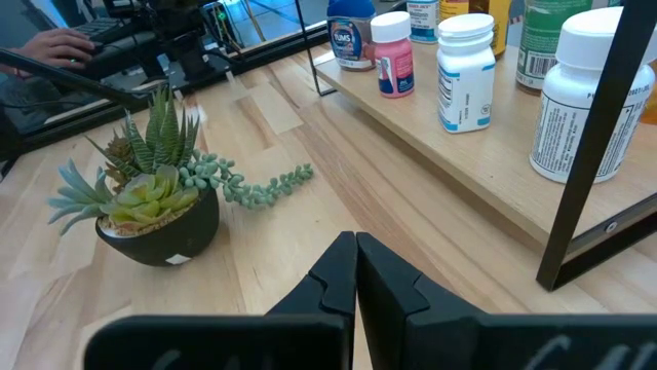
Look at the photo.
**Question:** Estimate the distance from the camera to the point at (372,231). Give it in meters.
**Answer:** 0.287

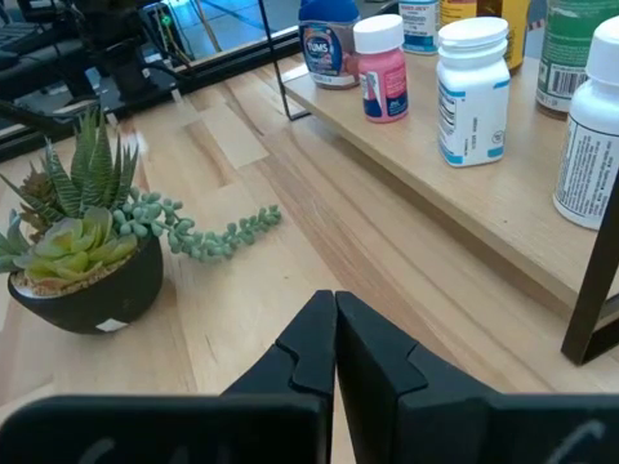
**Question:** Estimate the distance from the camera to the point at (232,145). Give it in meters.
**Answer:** 0.501

